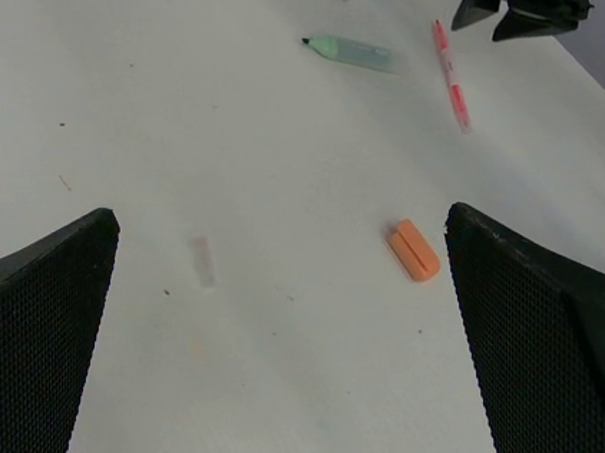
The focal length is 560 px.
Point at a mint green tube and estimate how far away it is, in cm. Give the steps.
Pixel: (337, 49)
Edges: (302, 40), (393, 63)
Apparent size = √((393 - 302)² + (63 - 40)²) = 94 px
Real size ≈ 9.1 cm
Distance = focal length × real size / apparent size = 560 × 9.1 / 94 = 54.2 cm
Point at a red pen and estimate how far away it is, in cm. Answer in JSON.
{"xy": [442, 45], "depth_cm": 57.9}
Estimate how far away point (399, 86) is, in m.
0.524
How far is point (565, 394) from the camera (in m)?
0.085
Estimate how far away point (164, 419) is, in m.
0.310
